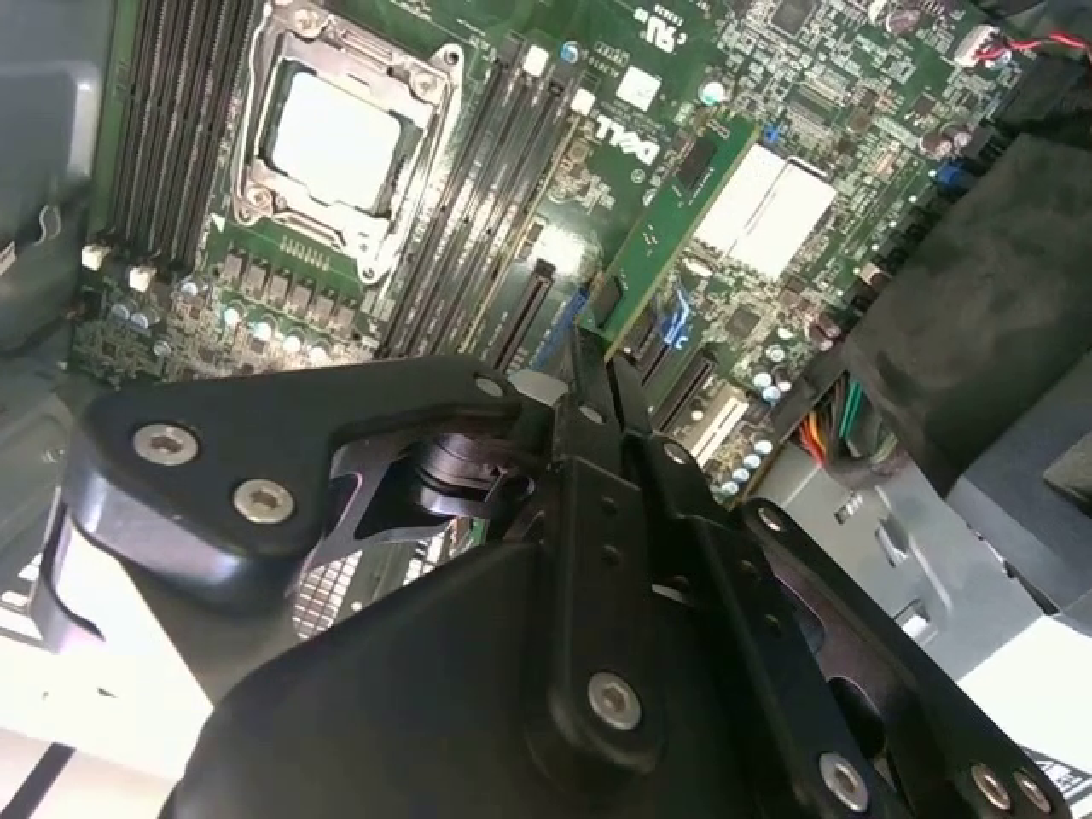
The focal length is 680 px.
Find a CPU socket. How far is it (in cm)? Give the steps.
Location: (350, 118)
Edge pixels: (244, 115), (433, 170)
Size in the image = √((433 − 244)² + (170 − 115)²) = 197 px
Physical size ≈ 7.5 cm
Distance = focal length × physical size / size in the image = 680 × 7.5 / 197 = 25.9 cm
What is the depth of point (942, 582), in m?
0.211
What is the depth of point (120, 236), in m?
0.286
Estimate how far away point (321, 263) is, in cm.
29.3
